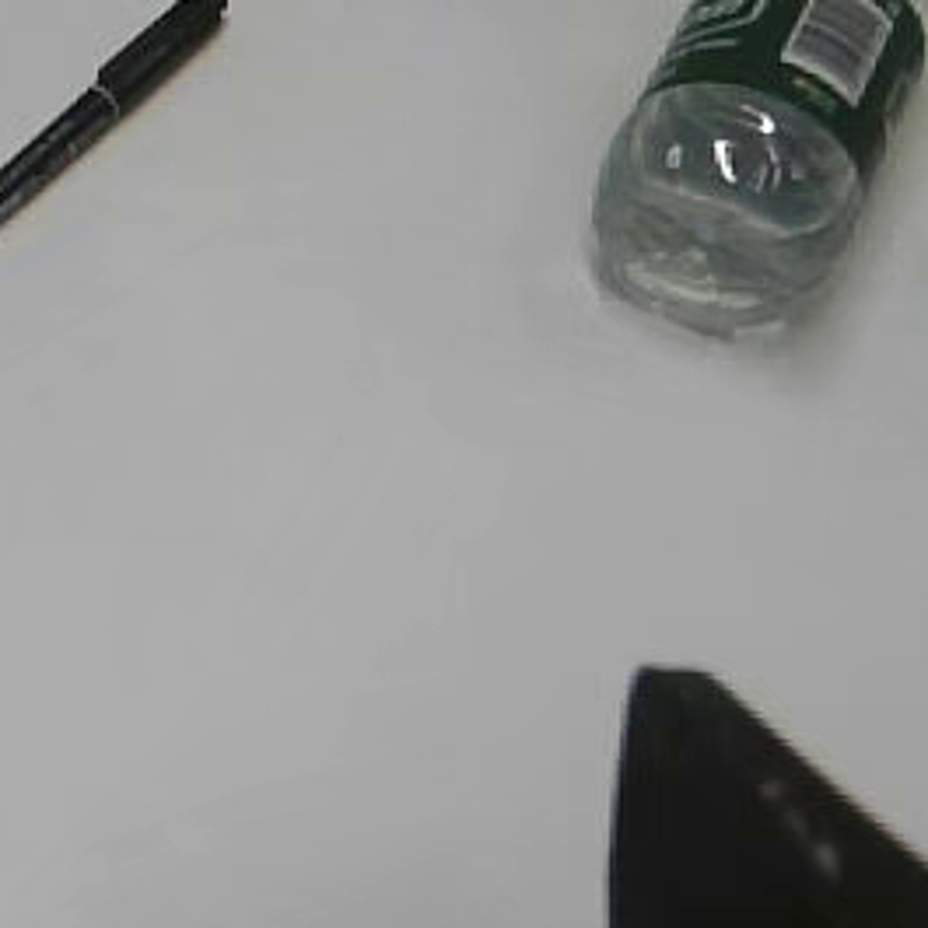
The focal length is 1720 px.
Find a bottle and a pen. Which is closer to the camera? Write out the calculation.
Bottle: at (733, 183), depth ≈ 39.1 cm
Pen: at (166, 43), depth ≈ 46.7 cm
Compare the depths: 39.1 < 46.7
Answer: bottle
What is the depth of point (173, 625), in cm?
37.8
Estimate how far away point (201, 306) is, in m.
0.43
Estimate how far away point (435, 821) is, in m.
0.35
